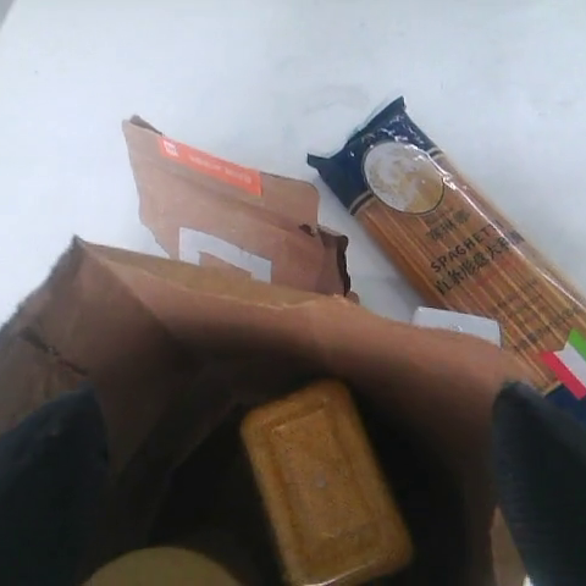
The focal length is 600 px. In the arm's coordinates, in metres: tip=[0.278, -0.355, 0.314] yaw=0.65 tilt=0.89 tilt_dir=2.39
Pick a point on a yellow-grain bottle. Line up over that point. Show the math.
Yellow-grain bottle: pixel (322, 482)
Spot straight below the gripper: (367, 519)
Gap right in the image ≈ -0.017 m
Gap up in the image ≈ 0.014 m
Image right, in the arm's axes = (cos(yaw), sin(yaw)) = (cos(0.65), sin(0.65)) = (0.796, 0.605)
Image up, in the arm's axes = (-sin(yaw), cos(yaw)) = (-0.605, 0.796)
Move = gap right × image right + gap up × image up = -0.017 × (0.796, 0.605) + 0.014 × (-0.605, 0.796) = (-0.022, 0.001) m
Goal = tip + move = (0.278, -0.355) + (-0.022, 0.001) = (0.256, -0.354) m
Length of the move = √((-0.022)² + 0.001²) = 0.022 m
Lined up before the move (within 0.02 m)? 0.022 ≥ 0.02, so no
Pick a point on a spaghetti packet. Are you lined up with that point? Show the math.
Spaghetti packet: pixel (487, 261)
Spot straight below the gripper: (367, 519)
Gap right in the image ≈ 0.083 m
Gap up in the image ≈ 0.178 m
Image right, in the arm's axes = (cos(yaw), sin(yaw)) = (cos(0.65), sin(0.65)) = (0.796, 0.605)
Image up, in the arm's axes = (-sin(yaw), cos(yaw)) = (-0.605, 0.796)
Move = gap right × image right + gap up × image up = 0.083 × (0.796, 0.605) + 0.178 × (-0.605, 0.796) = (-0.042, 0.192) m
Goal = tip + move = (0.278, -0.355) + (-0.042, 0.192) = (0.236, -0.163) m
Length of the move = √((-0.042)² + 0.192²) = 0.197 m
Lined up (within 0.02 m)? 0.197 ≥ 0.02, so no
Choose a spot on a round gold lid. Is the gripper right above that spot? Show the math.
Round gold lid: pixel (159, 568)
Spot straight below the gripper: (367, 519)
Gap right in the image ≈ -0.083 m
Gap up in the image ≈ -0.017 m
Image right, in the arm's axes = (cos(yaw), sin(yaw)) = (cos(0.65), sin(0.65)) = (0.796, 0.605)
Image up, in the arm's axes = (-sin(yaw), cos(yaw)) = (-0.605, 0.796)
Move = gap right × image right + gap up × image up = -0.083 × (0.796, 0.605) + (-0.017) × (-0.605, 0.796) = (-0.056, -0.064) m
Goal = tip + move = (0.278, -0.355) + (-0.056, -0.064) = (0.222, -0.419) m
Length of the move = √((-0.056)² + (-0.064)²) = 0.085 m
Lined up (within 0.02 m)? 0.085 ≥ 0.02, so no
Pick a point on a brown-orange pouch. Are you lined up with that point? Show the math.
Brown-orange pouch: pixel (232, 225)
Spot straight below the gripper: (367, 519)
Gap right in the image ≈ -0.069 m
Gap up in the image ≈ 0.159 m
Image right, in the arm's axes = (cos(yaw), sin(yaw)) = (cos(0.65), sin(0.65)) = (0.796, 0.605)
Image up, in the arm's axes = (-sin(yaw), cos(yaw)) = (-0.605, 0.796)
Move = gap right × image right + gap up × image up = -0.069 × (0.796, 0.605) + 0.159 × (-0.605, 0.796) = (-0.151, 0.085) m
Goal = tip + move = (0.278, -0.355) + (-0.151, 0.085) = (0.127, -0.270) m
Length of the move = √((-0.151)² + 0.085²) = 0.173 m
Lined up (within 0.02 m)? 0.173 ≥ 0.02, so no
